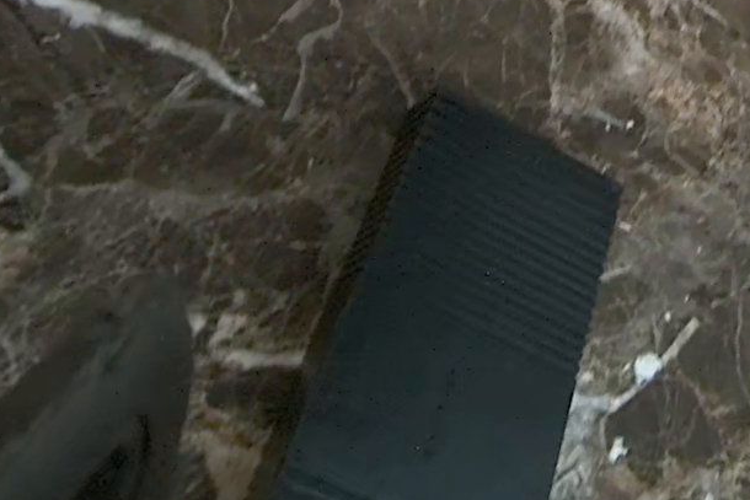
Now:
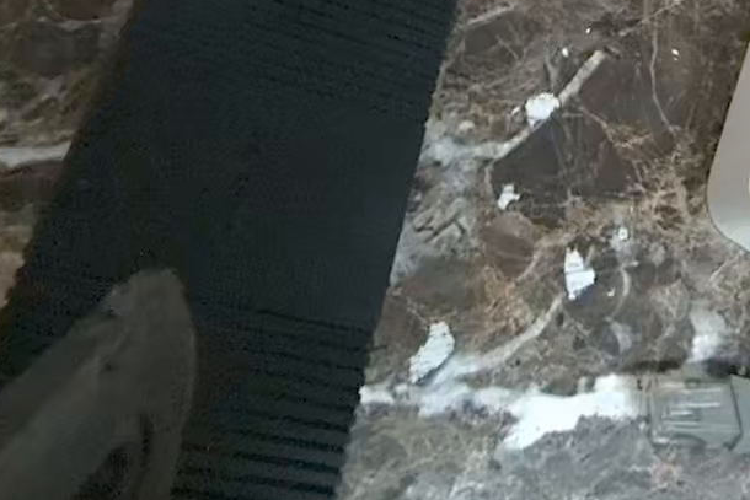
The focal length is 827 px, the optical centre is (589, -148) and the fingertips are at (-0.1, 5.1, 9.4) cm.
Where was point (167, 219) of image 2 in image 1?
[383, 440]
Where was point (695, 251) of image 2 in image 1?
out of view
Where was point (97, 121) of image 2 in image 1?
[331, 342]
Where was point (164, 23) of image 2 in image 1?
[390, 262]
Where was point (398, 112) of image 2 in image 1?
[556, 364]
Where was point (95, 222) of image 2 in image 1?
[332, 435]
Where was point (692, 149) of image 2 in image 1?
out of view
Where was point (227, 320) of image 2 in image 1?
out of view
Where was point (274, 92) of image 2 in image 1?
[464, 333]
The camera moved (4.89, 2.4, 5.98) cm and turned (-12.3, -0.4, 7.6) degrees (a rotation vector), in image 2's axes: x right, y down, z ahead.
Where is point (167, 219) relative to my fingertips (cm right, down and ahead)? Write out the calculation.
Match in image 1: (383, 440)
Lens distortion: small
Corrected for the turn = (383, 440) rotated by (12.3, 0.4, -7.6) degrees = (472, 223)
Disparity in x = 472 - 167 = 305 px
Pixels from centre = 472 - 589 = -117 px
Depth = (focal length * move right - pixels from centre * move ahead) / disparity = (827 * 4.89 - (-117) * 5.98) / 305 = (4044.03 - (-699.66)) / 305 = 4743.69 / 305 = 15.6 cm
Right of the camera: about -8.0 cm
Down from the camera: about 6.4 cm
Offset = (right, down, depth) - fingertips = (-8.0, 6.4, 15.6) - (-0.1, 5.1, 9.4) = (-7.9, 1.3, 6.2) cm
Would the fingertips close on that exact spot? no
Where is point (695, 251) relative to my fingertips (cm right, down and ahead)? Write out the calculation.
Match in image 1: out of view, so can't triangulate
Estimated depth: about 22.7 cm
Right of the camera: about 2.9 cm
Down from the camera: about 10.2 cm
Offset = (right, down, depth) - fingertips = (2.9, 10.2, 22.7) - (-0.1, 5.1, 9.4) = (3.0, 5.1, 13.3) cm
Would the fingertips close on that exact spot? no
